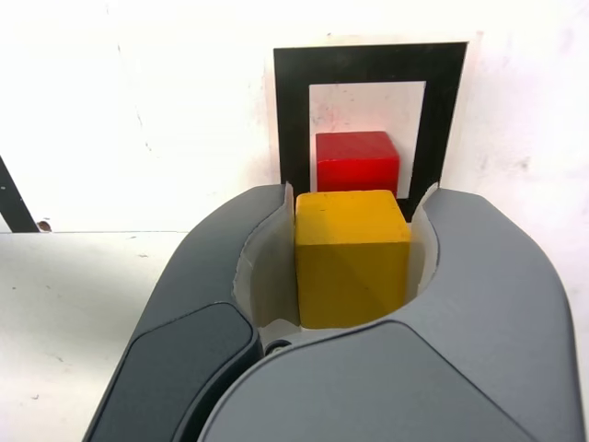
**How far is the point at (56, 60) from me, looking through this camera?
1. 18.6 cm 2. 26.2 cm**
1

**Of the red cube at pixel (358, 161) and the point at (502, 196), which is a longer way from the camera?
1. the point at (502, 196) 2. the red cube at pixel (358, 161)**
1

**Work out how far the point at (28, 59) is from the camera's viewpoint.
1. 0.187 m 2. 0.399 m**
1

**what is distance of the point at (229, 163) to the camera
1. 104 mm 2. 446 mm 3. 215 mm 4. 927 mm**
3

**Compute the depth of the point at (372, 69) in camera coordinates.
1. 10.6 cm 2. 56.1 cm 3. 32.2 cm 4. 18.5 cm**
4

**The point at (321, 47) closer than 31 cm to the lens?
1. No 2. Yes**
2

